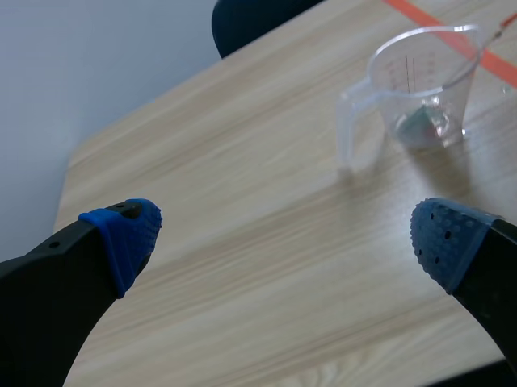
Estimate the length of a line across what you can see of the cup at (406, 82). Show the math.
Actual span ~ 11.3 cm
Endpoints: (398, 35), (419, 147)
Apparent span = sqrt((419 - 398)**2 + (147 - 35)**2) = 114 px
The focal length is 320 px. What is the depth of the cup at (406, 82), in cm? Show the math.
Distance from the camera = focal length * actual span / apparent span = 320 * 11.3 / 114 = 31.7 cm
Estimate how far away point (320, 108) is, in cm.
42.8
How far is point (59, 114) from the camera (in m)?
0.63
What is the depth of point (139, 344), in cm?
33.9
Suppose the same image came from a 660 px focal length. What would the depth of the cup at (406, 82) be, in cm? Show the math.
Distance from the camera = focal length * actual span / apparent span = 660 * 11.3 / 114 = 65.4 cm
